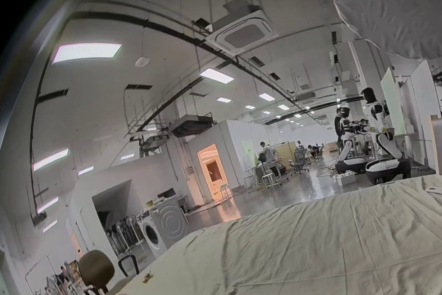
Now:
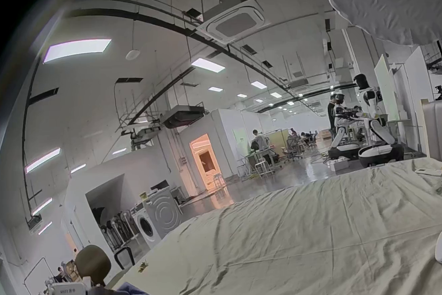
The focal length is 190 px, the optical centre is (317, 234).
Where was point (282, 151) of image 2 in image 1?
[289, 163]
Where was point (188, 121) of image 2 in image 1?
[196, 131]
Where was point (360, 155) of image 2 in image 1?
[368, 169]
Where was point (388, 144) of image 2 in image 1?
[396, 159]
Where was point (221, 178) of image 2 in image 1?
[227, 188]
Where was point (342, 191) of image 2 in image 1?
[353, 210]
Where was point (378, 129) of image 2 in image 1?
[385, 143]
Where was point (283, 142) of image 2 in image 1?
[290, 155]
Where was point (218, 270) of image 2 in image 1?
[227, 290]
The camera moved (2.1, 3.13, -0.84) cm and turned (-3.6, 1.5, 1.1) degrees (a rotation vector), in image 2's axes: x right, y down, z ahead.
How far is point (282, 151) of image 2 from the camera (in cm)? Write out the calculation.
Match in image 1: (289, 163)
Lens distortion: too large to triangulate
Estimated depth ≈ 636.0 cm
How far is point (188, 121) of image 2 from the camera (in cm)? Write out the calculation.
Match in image 1: (196, 131)
Lens distortion: too large to triangulate
Estimated depth ≈ 534.8 cm
